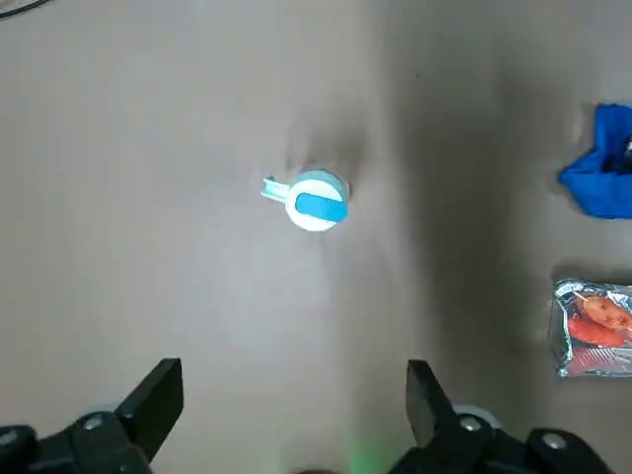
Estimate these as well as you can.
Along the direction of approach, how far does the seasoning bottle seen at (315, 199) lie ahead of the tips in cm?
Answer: Approximately 24.5cm
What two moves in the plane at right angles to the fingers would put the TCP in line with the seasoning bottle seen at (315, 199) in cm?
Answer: Right 0.2cm, then up 6.3cm
